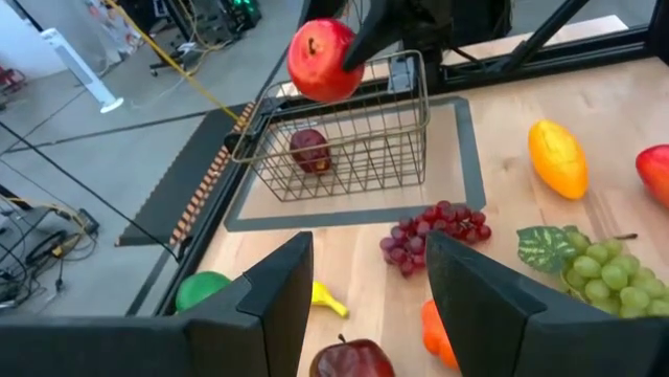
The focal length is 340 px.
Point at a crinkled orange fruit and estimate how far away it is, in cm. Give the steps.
Location: (556, 152)
Endpoints: (535, 124), (582, 195)
Size in pixels = √((582 - 535)² + (195 - 124)²) = 85 px
Actual size ≈ 10.7 cm
Depth = focal length × actual size / size in pixels = 340 × 10.7 / 85 = 42.8 cm
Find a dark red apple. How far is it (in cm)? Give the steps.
Location: (312, 158)
Endpoints: (303, 130), (316, 173)
Size in pixels = √((316 - 303)² + (173 - 130)²) = 45 px
Actual size ≈ 7.8 cm
Depth = focal length × actual size / size in pixels = 340 × 7.8 / 45 = 58.9 cm
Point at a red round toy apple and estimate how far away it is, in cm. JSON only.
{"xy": [326, 84], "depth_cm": 33.1}
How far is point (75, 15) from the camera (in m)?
4.408
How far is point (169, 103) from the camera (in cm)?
356.9
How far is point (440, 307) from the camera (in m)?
0.094
